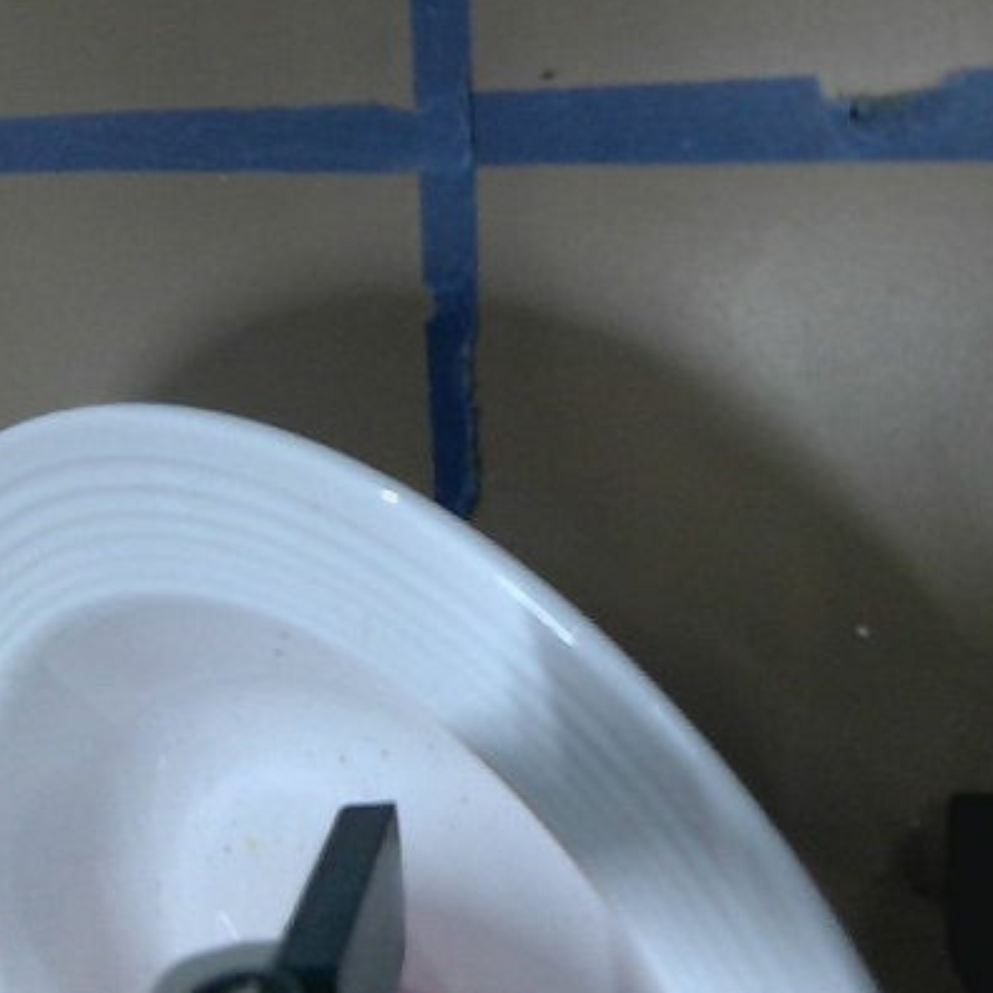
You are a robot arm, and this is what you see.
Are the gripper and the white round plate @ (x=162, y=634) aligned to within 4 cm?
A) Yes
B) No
B
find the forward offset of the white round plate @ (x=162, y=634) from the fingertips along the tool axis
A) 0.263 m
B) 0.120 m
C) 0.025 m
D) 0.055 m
C
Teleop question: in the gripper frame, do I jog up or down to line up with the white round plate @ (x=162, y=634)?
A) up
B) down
A
